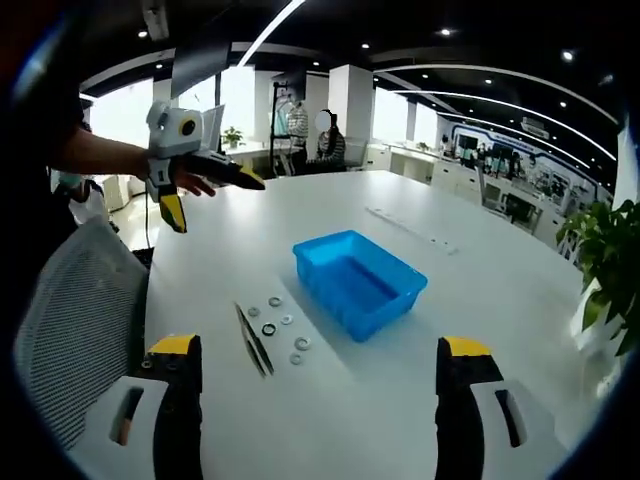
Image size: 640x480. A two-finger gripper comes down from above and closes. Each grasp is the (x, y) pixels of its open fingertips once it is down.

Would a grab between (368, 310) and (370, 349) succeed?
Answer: Yes

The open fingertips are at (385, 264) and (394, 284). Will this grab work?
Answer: No

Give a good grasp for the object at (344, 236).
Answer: [[385, 299], [416, 321]]

